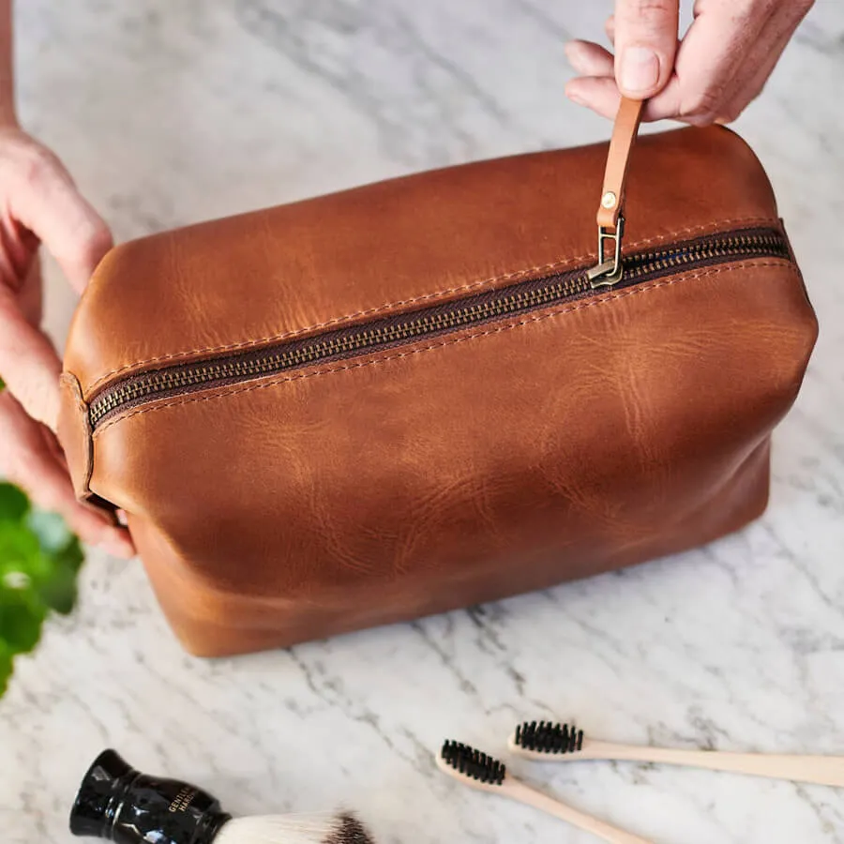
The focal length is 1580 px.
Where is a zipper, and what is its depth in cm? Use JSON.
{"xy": [426, 322], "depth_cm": 51.9}
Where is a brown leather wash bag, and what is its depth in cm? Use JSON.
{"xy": [437, 388], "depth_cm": 51.8}
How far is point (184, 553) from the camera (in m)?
0.525
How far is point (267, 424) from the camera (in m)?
0.515
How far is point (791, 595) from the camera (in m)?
0.630
